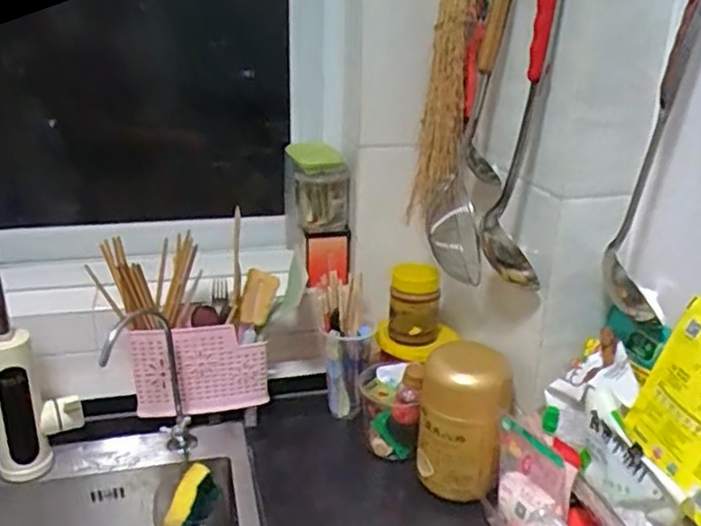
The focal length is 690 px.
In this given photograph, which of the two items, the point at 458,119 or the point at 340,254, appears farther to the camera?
the point at 340,254

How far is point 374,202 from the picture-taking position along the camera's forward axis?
1.012 meters

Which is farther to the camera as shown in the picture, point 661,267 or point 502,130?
point 502,130

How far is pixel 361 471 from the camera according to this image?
93.3cm

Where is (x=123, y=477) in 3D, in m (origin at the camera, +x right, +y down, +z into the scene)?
(-0.295, 0.279, 0.894)

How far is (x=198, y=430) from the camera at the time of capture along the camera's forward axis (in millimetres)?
951

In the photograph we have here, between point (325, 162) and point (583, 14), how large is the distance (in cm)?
39.5

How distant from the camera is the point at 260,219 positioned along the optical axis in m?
1.099

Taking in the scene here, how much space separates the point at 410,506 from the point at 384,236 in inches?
14.81

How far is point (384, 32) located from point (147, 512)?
2.375ft

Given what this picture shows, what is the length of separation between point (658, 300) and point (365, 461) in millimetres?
435

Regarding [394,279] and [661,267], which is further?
[394,279]

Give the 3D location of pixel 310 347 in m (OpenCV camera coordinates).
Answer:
(-0.061, 0.131, 1.056)

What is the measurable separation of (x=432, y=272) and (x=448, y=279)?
27mm

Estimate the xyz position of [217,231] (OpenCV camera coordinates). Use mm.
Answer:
(-200, -47, 1047)

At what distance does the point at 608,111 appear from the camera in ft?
2.455

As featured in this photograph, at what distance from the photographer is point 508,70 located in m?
0.846

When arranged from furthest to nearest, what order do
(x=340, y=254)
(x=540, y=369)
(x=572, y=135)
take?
(x=340, y=254), (x=540, y=369), (x=572, y=135)

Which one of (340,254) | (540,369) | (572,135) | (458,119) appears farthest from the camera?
(340,254)

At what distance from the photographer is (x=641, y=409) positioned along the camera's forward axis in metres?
0.692

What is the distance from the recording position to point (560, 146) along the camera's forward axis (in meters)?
0.765

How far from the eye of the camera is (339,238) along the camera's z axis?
1.018 meters

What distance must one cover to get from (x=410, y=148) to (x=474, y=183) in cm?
12.4
